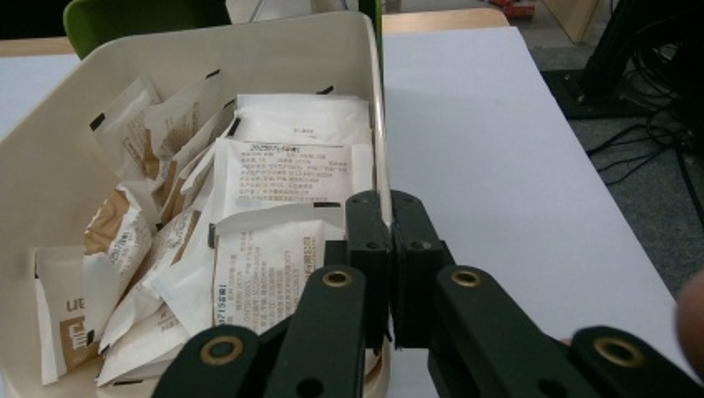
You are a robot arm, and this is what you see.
Give me the depth of pixel [402, 133]. Measure in millimeters.
283
Estimate depth: pixel [641, 95]. Measure in millimeters.
1275
Give the depth of pixel [108, 47] relative to the camera. Measure in millimeters.
166
Guess how far pixel [508, 146] is from the lens. Measure in millimeters.
263
How far does pixel [454, 163] lie from the point of view of this shot, in millimeters?
258
